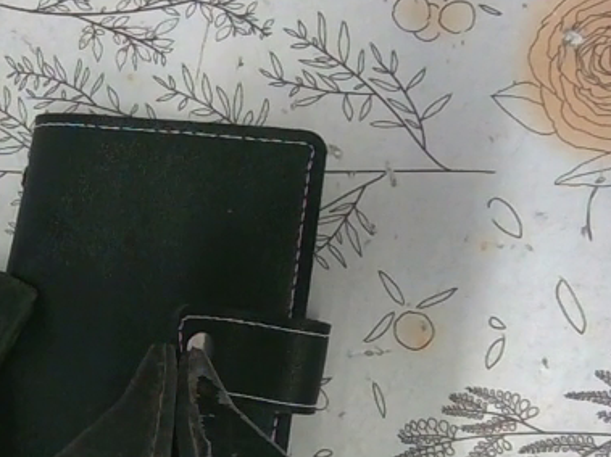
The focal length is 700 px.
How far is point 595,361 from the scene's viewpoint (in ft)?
0.55

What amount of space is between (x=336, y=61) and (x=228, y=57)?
0.03 metres

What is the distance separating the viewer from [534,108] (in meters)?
0.17

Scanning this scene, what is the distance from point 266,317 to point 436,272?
42 mm

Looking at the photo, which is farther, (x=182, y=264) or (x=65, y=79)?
(x=65, y=79)

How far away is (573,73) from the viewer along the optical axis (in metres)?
0.17

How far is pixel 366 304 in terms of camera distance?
0.17 m

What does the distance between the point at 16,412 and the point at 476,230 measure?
0.393 ft

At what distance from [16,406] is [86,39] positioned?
99mm

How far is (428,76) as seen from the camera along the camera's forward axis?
0.18 metres

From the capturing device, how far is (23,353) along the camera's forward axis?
0.16 metres

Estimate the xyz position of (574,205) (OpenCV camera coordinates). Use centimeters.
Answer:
(6.0, -0.5, 17.2)

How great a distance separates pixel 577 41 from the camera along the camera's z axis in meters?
0.18

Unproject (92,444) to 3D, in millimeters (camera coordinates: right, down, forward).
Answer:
(-28, 28, 86)

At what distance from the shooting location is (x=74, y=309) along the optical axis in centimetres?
16.4

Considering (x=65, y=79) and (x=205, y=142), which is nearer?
(x=205, y=142)

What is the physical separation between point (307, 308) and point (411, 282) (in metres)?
0.03

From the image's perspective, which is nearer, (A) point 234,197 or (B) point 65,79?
(A) point 234,197

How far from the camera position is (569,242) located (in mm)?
171

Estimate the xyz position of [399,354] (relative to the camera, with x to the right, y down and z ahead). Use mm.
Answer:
(21, 30, 171)

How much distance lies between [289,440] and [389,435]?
2.4 centimetres
